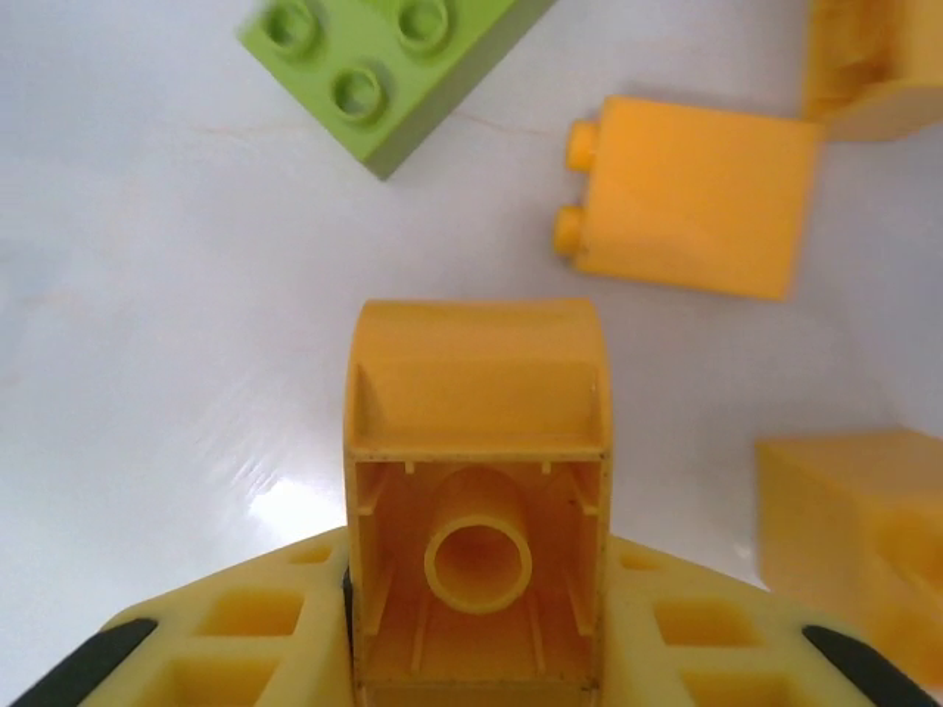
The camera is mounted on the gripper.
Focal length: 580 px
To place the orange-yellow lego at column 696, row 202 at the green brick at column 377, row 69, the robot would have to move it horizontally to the left in the image.
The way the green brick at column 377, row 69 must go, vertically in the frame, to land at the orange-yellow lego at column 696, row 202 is down.
